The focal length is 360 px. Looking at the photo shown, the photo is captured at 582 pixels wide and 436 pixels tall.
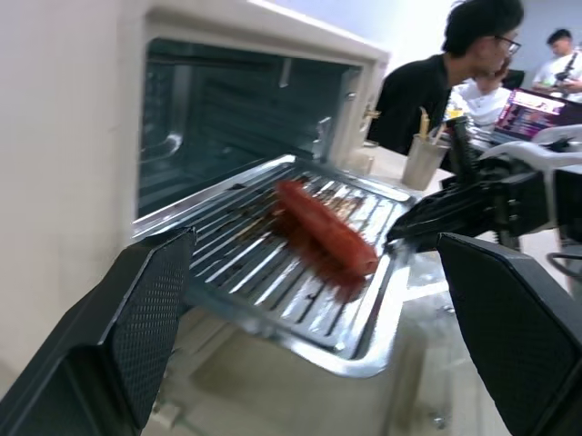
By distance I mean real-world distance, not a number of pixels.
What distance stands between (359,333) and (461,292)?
3.98 inches

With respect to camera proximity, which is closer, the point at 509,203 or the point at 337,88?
the point at 509,203

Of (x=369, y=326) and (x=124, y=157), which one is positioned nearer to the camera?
(x=124, y=157)

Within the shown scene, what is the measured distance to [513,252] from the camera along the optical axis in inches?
3.11

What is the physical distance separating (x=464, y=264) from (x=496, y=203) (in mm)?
164

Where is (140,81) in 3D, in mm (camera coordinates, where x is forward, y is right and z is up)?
(117, -50, 46)

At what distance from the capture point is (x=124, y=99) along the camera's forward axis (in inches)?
4.49

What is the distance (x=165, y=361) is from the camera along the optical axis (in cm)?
7.6

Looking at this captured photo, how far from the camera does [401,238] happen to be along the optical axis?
0.26m

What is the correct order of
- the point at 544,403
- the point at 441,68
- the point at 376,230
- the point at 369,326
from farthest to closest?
1. the point at 441,68
2. the point at 376,230
3. the point at 369,326
4. the point at 544,403

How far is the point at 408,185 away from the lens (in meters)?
0.65

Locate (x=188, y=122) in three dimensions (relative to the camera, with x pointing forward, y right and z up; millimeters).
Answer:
(416, -119, 114)

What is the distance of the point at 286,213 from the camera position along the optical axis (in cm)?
28.4

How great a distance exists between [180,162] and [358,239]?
0.874 ft

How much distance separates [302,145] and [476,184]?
207 millimetres

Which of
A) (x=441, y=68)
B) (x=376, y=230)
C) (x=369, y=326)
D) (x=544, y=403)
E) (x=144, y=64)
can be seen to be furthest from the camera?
(x=441, y=68)

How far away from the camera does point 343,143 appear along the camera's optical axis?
382 mm

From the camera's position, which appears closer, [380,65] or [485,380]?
[485,380]

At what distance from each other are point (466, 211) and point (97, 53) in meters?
0.22

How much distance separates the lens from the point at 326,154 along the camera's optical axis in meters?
0.40

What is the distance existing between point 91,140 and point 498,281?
0.12 meters

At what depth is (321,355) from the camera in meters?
0.16

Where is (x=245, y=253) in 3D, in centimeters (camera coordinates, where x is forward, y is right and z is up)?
(23.6, -2.9, -2.3)
